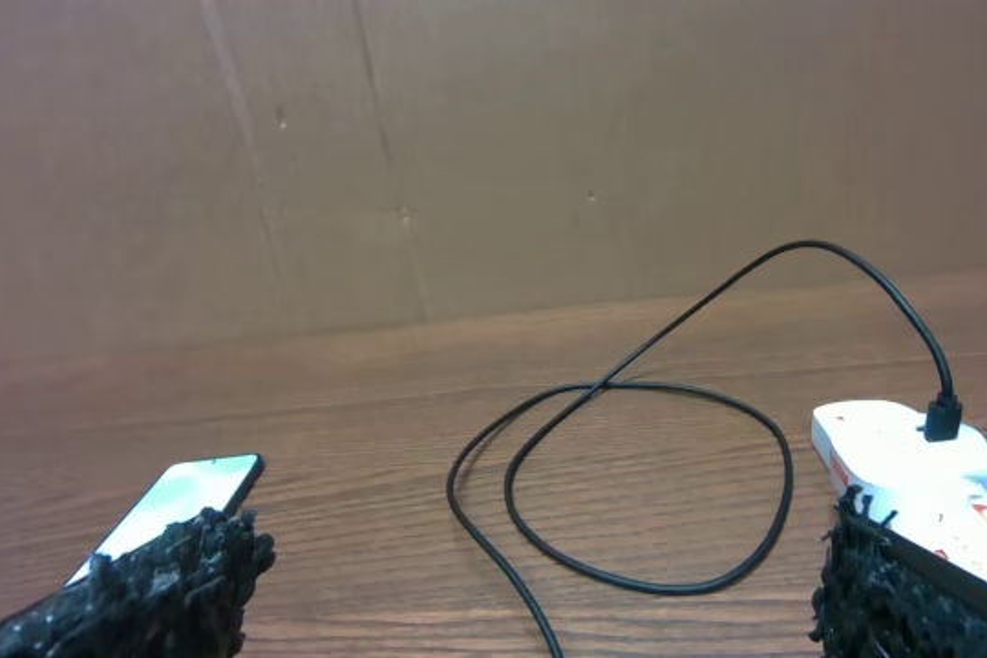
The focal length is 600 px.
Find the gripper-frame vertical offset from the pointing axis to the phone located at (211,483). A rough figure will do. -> 8 in down
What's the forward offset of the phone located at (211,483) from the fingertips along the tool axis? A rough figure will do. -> 10 in
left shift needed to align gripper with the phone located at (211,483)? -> yes
